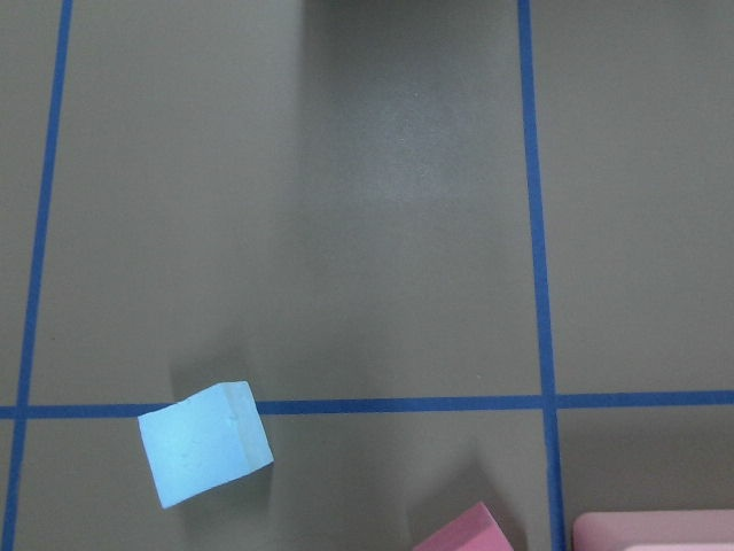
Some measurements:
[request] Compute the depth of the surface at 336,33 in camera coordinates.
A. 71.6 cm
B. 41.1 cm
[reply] B
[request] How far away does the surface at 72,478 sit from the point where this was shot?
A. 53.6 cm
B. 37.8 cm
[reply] B
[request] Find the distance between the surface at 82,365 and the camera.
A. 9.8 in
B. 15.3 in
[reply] B
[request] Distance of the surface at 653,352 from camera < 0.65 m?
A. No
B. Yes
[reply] B
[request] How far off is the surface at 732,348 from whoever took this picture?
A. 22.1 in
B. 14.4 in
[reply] B
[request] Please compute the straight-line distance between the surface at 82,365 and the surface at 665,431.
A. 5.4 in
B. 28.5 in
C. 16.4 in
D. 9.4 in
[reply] C
